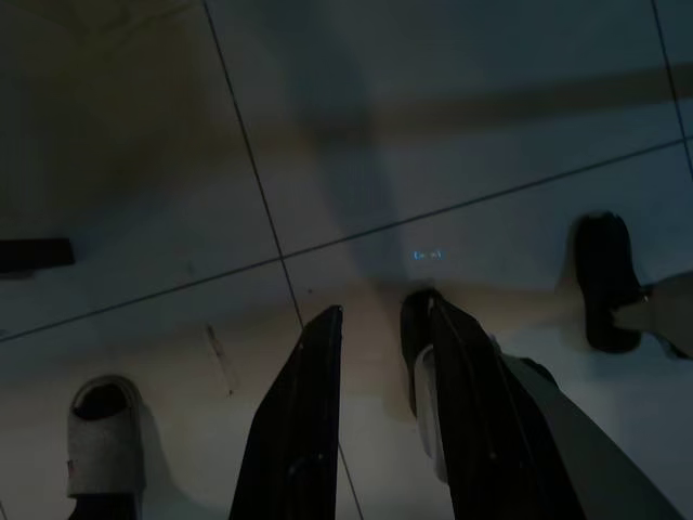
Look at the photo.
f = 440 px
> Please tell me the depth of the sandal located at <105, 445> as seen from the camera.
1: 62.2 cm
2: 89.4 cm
1
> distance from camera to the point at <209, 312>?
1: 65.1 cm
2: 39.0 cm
1
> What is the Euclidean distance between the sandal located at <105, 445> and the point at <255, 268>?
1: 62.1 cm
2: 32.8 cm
2
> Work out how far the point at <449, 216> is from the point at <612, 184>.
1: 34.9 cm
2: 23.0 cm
2
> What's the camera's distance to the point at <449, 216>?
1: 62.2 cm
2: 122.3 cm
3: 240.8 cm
1
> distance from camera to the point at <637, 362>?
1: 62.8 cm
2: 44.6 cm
1
